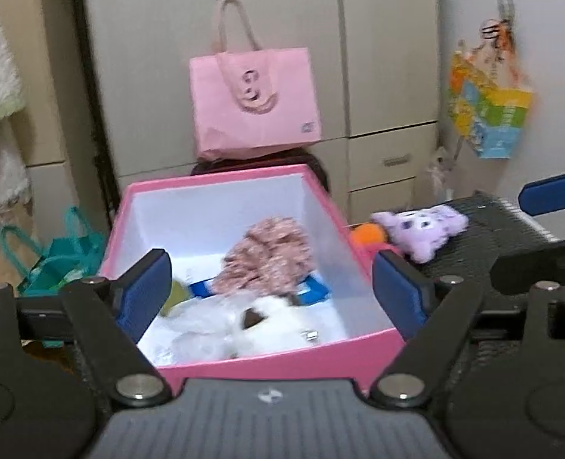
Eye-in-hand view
### From the camera's point of view, which is nearer: the spot at pixel column 314, row 28 or the purple toy at pixel column 426, row 230?
the purple toy at pixel column 426, row 230

### Give the depth of the spot at pixel column 240, row 52 relative to the camera. No need to be exact. Don't use digits.
one hundred seven centimetres

### What depth would a depth sensor at the camera report for the spot at pixel column 168, row 437? No need to be exact. Don't use digits.
five centimetres

### Which is farther from the spot the photo was taken from, the spot at pixel column 93, row 238 or the spot at pixel column 125, row 457?
the spot at pixel column 93, row 238

### How far is the spot at pixel column 419, row 122 from where the picture was taken? No need to be exact. Don't use digits.
one hundred thirty-nine centimetres

### Distance of the spot at pixel column 266, row 135 from the lens? No need to be exact. Don't use digits.
one hundred nine centimetres

